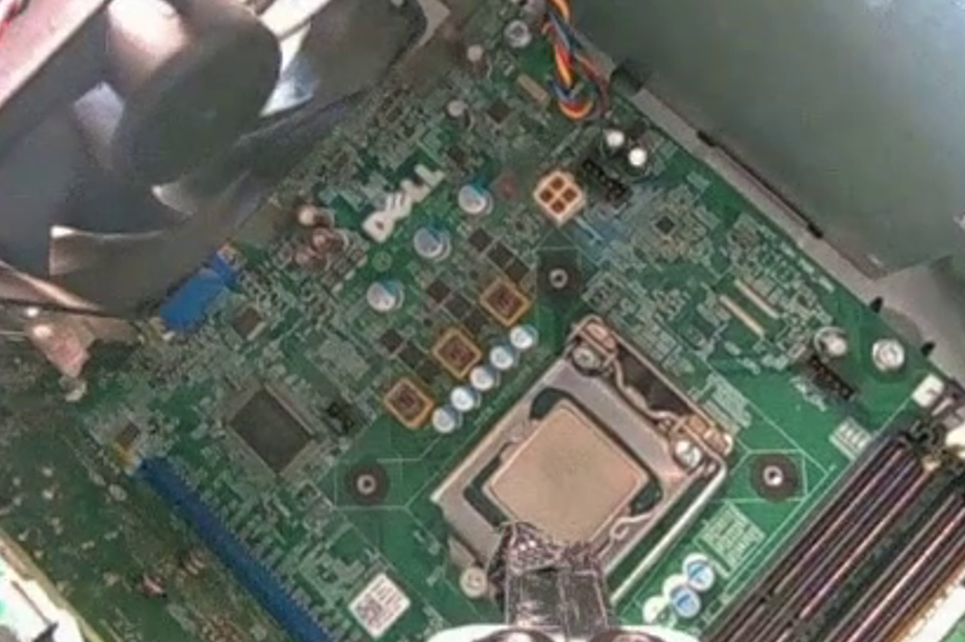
the cpu distance from viewpoint: 24.3 cm
the cpu_width: 3.2 cm
more distant: the green motherboard or the black case fan: the green motherboard
distance from the black case fan @ (180, 41) to the cpu @ (573, 464): 14.8 cm
